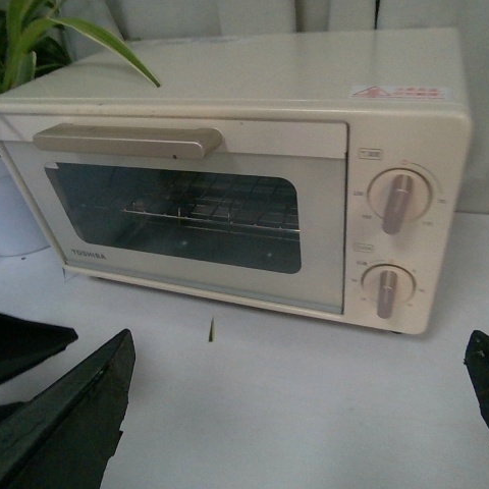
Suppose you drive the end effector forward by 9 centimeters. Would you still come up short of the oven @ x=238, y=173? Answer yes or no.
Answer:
yes
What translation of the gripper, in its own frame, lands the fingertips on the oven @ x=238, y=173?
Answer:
left by 2.2 centimeters, down by 2.7 centimeters and forward by 19.6 centimeters
